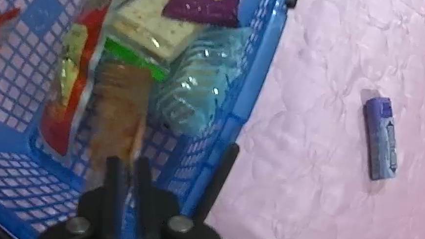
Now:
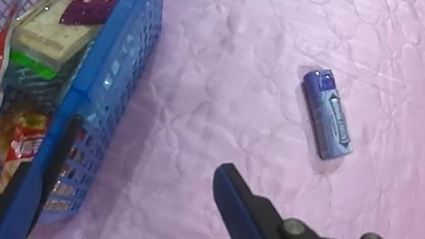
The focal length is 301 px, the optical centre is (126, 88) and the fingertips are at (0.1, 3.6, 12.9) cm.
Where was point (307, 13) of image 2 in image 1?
[370, 36]
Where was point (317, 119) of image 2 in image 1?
[373, 142]
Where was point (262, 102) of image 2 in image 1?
[330, 118]
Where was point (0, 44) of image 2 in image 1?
[95, 28]
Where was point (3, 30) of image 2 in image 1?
[89, 11]
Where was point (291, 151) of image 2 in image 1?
[348, 168]
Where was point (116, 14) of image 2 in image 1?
[270, 37]
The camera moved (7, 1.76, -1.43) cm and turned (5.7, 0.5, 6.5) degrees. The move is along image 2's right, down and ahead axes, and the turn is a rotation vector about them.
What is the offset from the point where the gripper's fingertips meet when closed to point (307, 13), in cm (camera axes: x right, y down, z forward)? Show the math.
In image 1: (370, 36)
Lens distortion: too large to triangulate
Depth: about 26.9 cm
Right of the camera: about 19.0 cm
Down from the camera: about -7.9 cm
From the fingertips = (right, down, depth) - fingertips = (19.0, -7.9, 26.9) - (0.1, 3.6, 12.9) = (18.9, -11.5, 14.0) cm
Between the fingers? no
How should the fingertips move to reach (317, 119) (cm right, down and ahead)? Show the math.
In image 1: (373, 142)
Lens distortion: too large to triangulate
Depth: about 21.7 cm
Right of the camera: about 16.1 cm
Down from the camera: about 2.7 cm
From the fingertips = (right, down, depth) - fingertips = (16.1, 2.7, 21.7) - (0.1, 3.6, 12.9) = (16.0, -0.9, 8.8) cm
Between the fingers? no
